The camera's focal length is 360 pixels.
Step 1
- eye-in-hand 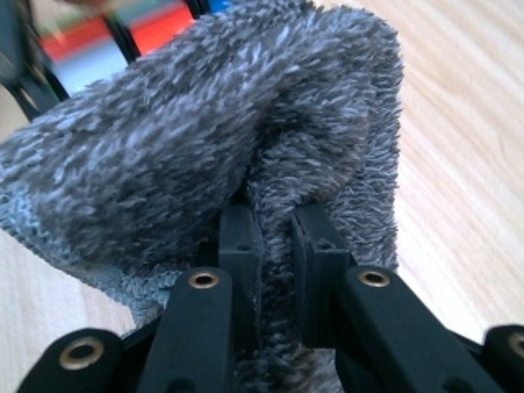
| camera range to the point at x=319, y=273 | 7.6 cm |
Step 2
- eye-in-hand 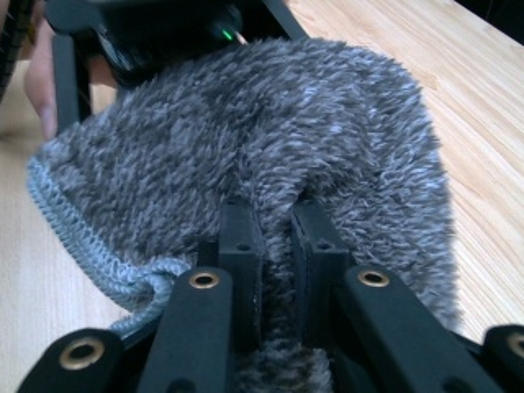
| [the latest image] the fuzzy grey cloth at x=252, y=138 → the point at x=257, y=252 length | 3.2 cm |
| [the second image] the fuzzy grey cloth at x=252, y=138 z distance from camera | 9.3 cm |
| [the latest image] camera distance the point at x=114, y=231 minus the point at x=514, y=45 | -39.0 cm |
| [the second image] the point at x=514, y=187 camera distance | 30.6 cm |
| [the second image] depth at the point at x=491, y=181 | 30.8 cm |
